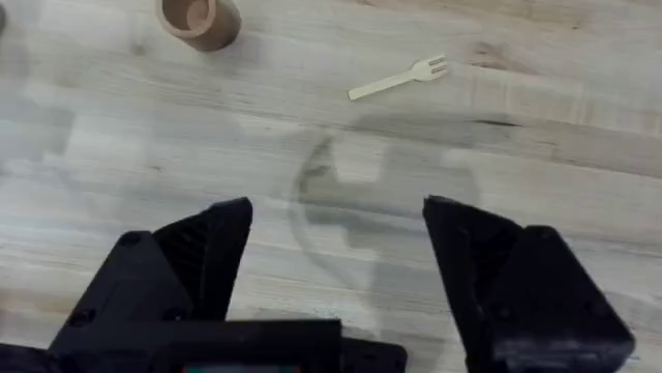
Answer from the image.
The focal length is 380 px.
Question: Has the fork near (398, 77) got more than 20 centimetres of space between it and the camera? True or false?
Answer: true

Question: How far away does the spot at (84, 166) sit from the point where this was shot?
Answer: roughly 43.1 centimetres

Question: Let me check the distance from the fork near (398, 77) to the spot at (84, 166).
Answer: roughly 36.9 centimetres

Question: What's the range from the camera to the spot at (282, 126)?
Answer: roughly 42.5 centimetres

Question: What's the range from the camera to the spot at (11, 306)?
Answer: roughly 45.1 centimetres

Question: What's the z-distance of the spot at (644, 172) from the camera?
Answer: roughly 42.5 centimetres

